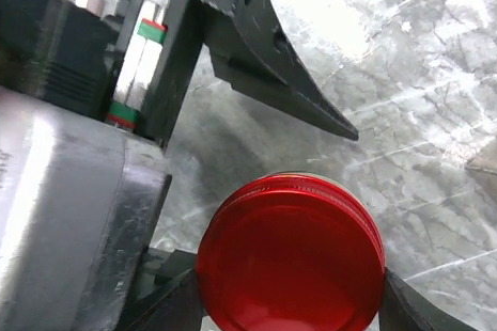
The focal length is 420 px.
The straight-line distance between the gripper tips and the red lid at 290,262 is 16mm.
